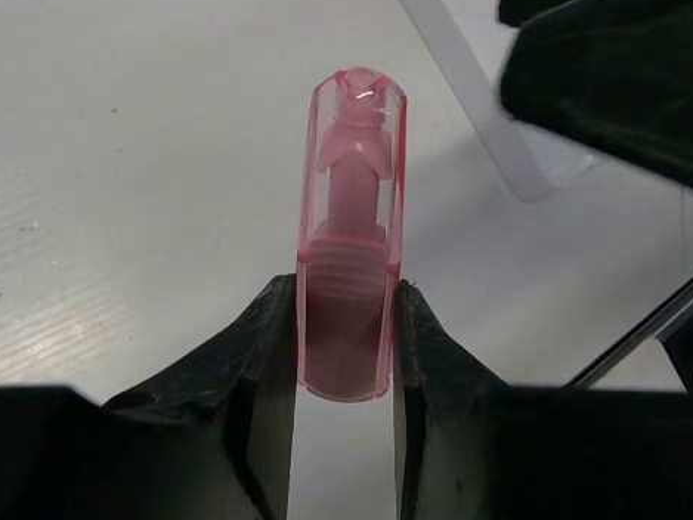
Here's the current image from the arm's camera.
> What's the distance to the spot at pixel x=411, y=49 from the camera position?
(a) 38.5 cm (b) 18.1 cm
a
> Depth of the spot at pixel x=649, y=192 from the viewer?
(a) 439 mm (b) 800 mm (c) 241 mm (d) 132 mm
a
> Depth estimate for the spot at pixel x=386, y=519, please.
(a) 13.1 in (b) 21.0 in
a
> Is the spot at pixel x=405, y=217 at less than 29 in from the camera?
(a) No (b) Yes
b
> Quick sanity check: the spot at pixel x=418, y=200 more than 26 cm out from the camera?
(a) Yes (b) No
a
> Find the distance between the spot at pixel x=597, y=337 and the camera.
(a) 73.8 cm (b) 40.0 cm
b
